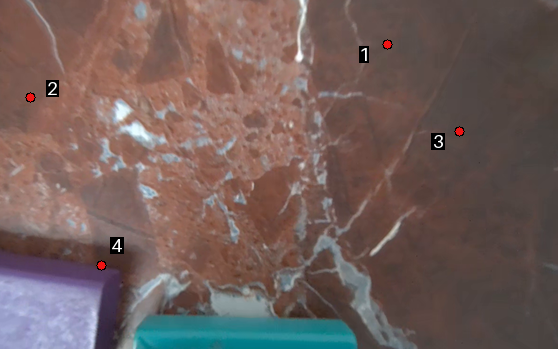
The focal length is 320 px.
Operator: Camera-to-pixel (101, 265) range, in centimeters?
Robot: roughly 9.5 centimeters
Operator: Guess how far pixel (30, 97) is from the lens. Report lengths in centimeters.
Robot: roughly 9.3 centimeters
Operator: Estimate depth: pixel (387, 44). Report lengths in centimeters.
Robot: roughly 10.8 centimeters
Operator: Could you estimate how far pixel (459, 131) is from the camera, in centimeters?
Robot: roughly 11.1 centimeters
